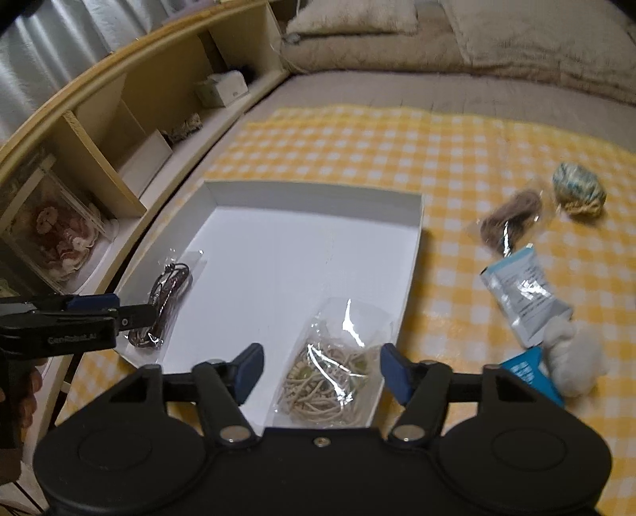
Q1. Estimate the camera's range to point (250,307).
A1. 31.8 centimetres

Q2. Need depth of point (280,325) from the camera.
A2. 29.8 centimetres

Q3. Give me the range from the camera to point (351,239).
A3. 34.6 centimetres

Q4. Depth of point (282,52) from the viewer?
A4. 72.4 centimetres

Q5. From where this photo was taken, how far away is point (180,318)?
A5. 32.8 centimetres

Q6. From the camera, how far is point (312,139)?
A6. 50.3 centimetres

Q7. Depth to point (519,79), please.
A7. 51.8 centimetres

